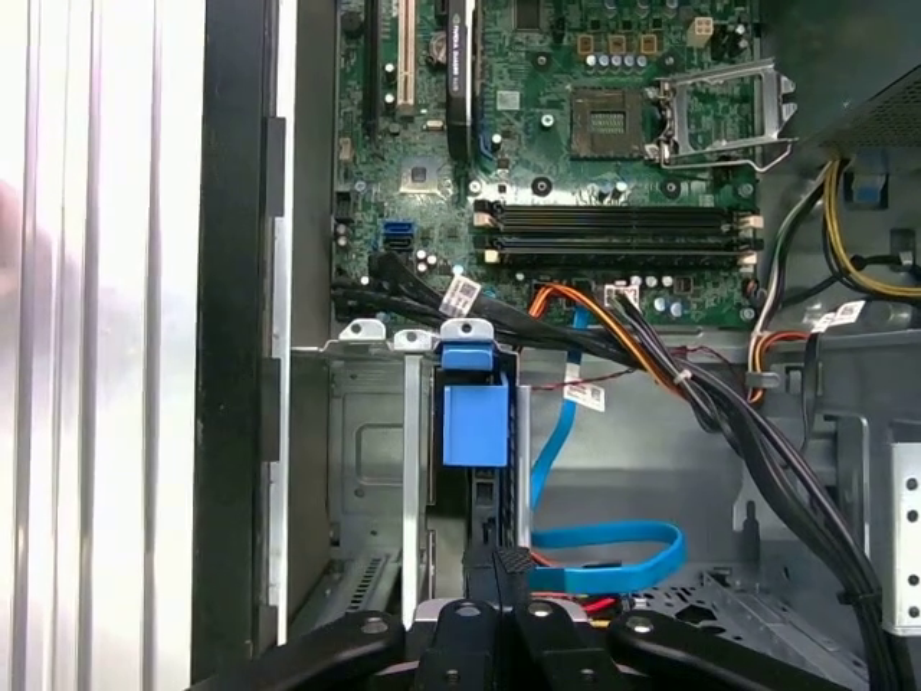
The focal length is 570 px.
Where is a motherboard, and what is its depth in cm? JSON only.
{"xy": [504, 123], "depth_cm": 33.3}
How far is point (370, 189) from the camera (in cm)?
33.0
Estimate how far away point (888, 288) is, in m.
0.29
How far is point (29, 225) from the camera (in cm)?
35.3
